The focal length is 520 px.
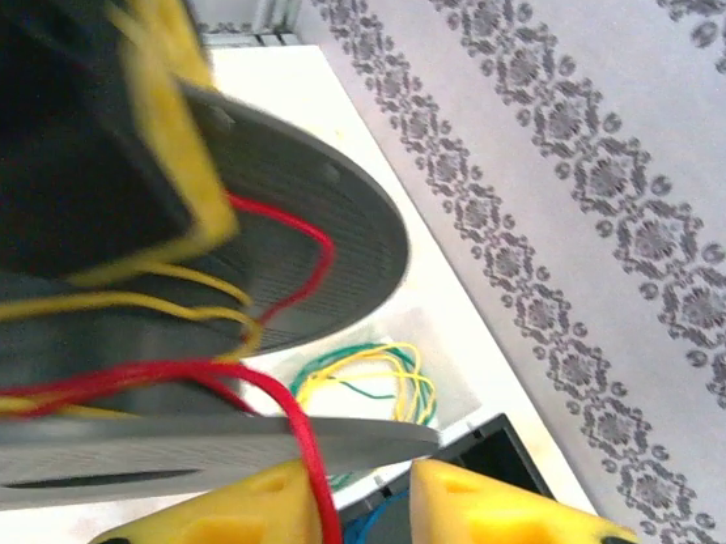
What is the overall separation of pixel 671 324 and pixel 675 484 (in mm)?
142

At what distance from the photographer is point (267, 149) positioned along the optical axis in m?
0.116

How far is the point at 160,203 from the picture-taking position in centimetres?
8.8

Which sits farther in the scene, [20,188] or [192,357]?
[192,357]

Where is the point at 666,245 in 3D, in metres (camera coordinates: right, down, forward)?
(0.225, -0.020, 0.378)

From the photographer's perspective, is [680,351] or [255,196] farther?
[680,351]

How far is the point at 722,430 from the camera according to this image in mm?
376

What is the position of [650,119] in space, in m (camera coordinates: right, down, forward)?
(0.204, -0.108, 0.366)

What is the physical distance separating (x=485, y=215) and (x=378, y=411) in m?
0.220

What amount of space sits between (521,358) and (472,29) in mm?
319

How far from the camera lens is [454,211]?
0.549m

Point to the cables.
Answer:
(315,476)

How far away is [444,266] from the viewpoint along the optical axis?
0.570 metres

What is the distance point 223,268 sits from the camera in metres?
0.147

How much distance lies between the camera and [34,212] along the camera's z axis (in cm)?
8.4

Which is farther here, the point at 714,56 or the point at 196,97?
the point at 714,56

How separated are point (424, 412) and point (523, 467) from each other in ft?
0.300

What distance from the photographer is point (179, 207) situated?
9.4 centimetres
